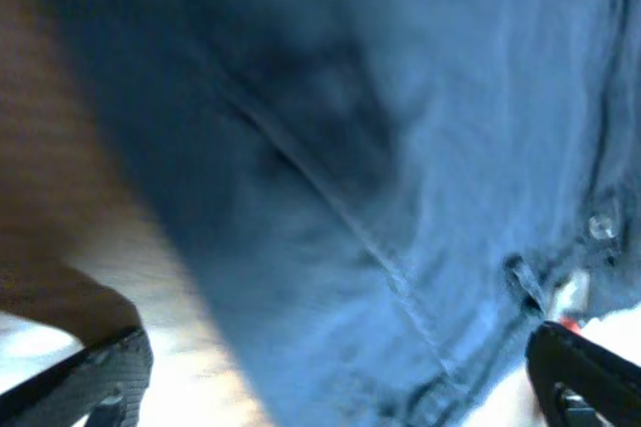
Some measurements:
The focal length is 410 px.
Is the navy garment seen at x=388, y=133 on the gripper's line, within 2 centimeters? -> no
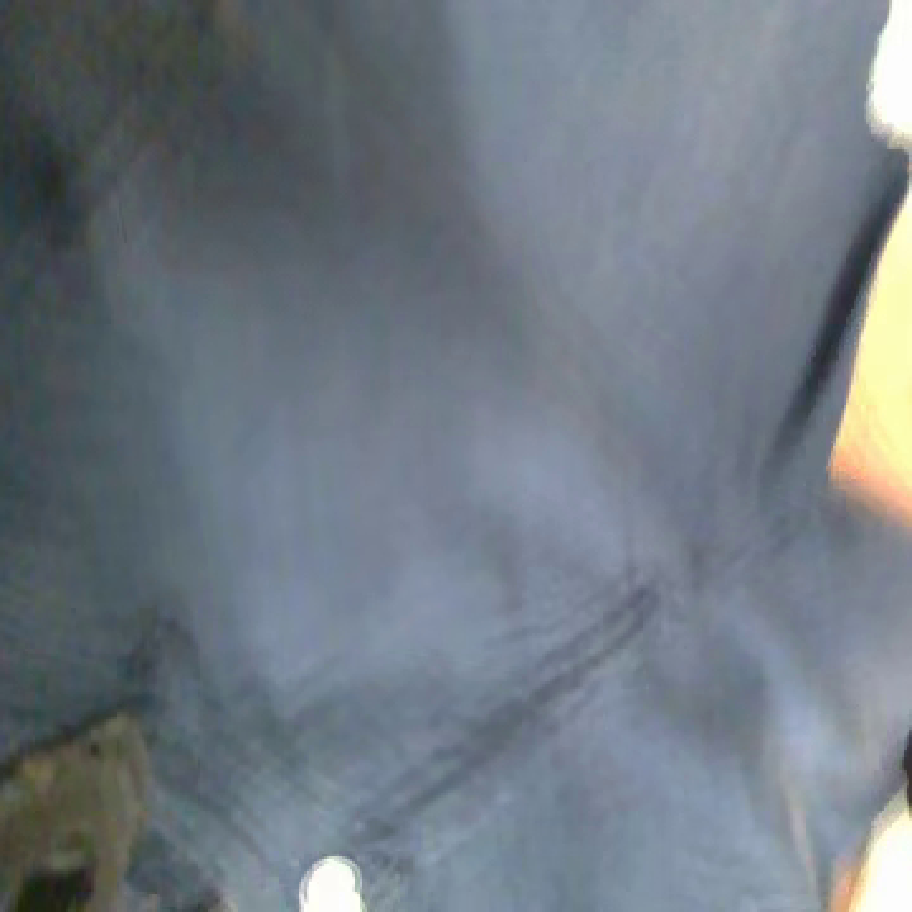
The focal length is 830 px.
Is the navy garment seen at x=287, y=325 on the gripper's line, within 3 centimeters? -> no
